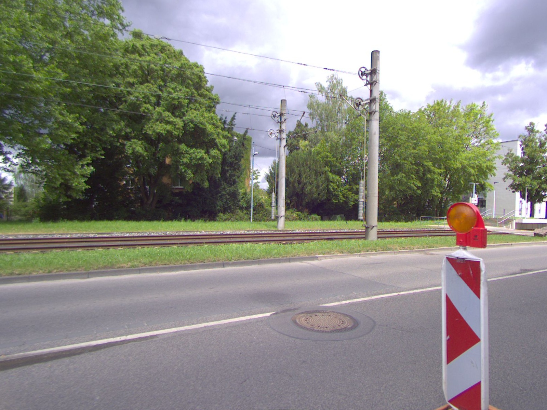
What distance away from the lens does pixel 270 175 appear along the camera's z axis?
41.2 metres

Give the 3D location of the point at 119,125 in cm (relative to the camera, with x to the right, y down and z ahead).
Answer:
(-1062, -525, 2373)

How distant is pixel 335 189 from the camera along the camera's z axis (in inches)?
1531

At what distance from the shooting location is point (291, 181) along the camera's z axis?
38144 millimetres

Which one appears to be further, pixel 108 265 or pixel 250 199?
pixel 250 199

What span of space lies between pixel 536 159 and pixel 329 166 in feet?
99.9

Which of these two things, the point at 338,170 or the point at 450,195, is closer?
the point at 338,170

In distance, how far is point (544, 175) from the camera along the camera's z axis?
1746 inches

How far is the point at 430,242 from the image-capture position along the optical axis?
1333 cm

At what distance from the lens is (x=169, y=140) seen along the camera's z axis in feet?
83.4

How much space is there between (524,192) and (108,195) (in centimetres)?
5390

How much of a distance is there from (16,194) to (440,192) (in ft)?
218

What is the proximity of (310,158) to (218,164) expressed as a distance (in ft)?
41.7

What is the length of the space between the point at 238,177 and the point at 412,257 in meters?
27.6

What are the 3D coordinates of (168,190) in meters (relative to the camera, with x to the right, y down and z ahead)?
(-9.16, -1.22, 29.89)

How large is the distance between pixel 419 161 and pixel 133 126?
121 feet

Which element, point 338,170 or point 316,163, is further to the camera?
point 338,170

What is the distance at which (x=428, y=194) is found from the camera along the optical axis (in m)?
45.2

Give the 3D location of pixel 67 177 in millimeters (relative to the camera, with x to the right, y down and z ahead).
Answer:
(-12759, -1613, 21418)

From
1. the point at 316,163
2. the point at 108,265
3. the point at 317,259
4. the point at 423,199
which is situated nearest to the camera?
the point at 108,265

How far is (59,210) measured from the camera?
26.6 meters

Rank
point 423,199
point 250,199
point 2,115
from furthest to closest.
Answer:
point 423,199, point 250,199, point 2,115

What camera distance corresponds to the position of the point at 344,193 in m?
39.4
